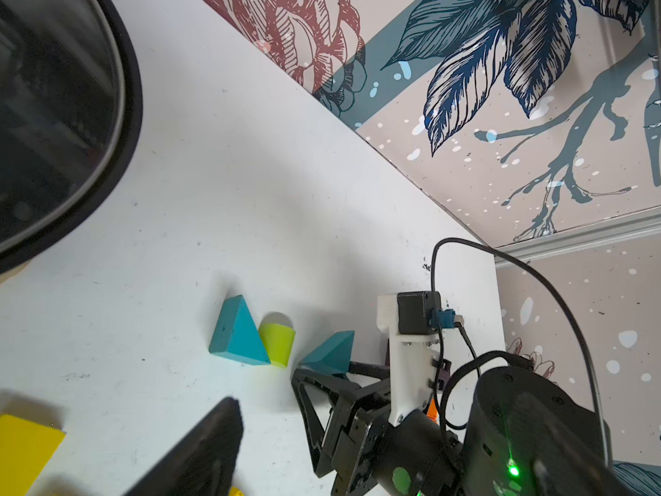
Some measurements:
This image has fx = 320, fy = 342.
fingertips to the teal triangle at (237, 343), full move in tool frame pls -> Move 104 mm to the left, 91 mm down and 115 mm forward.
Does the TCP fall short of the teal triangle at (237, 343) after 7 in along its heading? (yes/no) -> no
